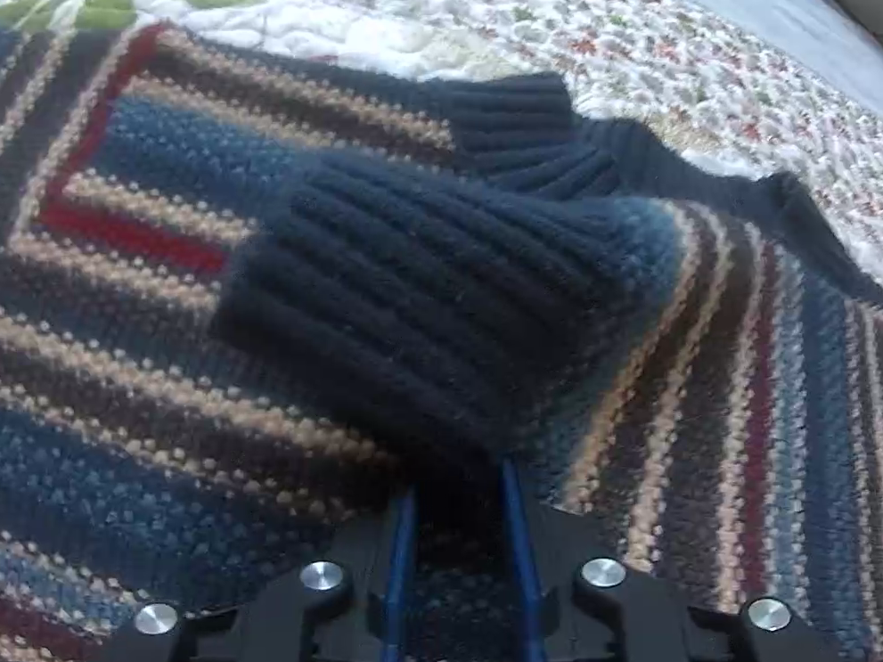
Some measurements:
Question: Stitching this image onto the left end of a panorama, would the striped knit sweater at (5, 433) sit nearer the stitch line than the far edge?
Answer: No.

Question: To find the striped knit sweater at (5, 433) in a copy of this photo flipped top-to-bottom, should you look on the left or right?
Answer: Left.

